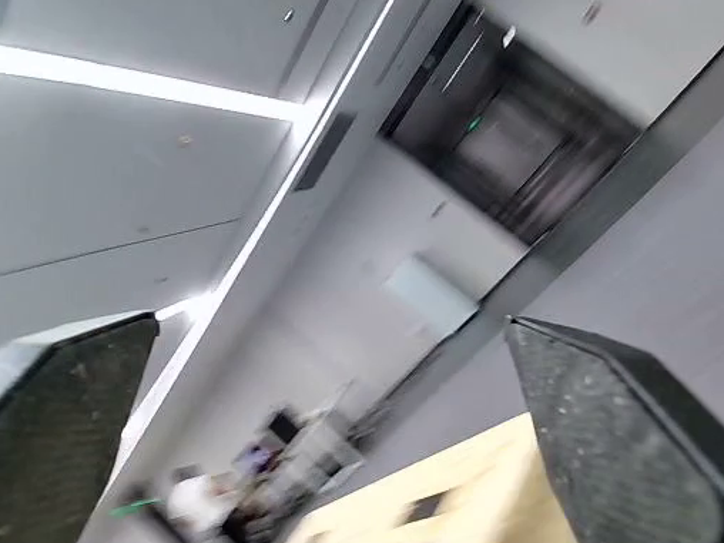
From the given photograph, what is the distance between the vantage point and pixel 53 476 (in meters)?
0.064

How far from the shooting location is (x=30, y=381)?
0.199 feet

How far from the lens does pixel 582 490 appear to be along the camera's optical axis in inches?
2.81

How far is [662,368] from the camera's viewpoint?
0.215 feet

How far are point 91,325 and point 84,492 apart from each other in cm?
2.9

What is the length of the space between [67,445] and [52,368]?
13 mm

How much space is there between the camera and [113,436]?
7.6 cm

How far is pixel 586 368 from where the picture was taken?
0.231 ft

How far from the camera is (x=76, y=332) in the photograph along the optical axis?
7.1 cm

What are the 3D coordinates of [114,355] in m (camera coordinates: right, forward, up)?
(-0.046, 0.077, -0.016)

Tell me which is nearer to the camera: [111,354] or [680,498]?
[680,498]

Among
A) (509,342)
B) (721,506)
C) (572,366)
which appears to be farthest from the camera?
(509,342)

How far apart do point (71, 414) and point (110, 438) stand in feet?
0.035

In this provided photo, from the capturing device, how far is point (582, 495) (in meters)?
0.071

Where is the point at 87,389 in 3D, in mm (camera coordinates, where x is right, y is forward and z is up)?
(-47, 71, -20)
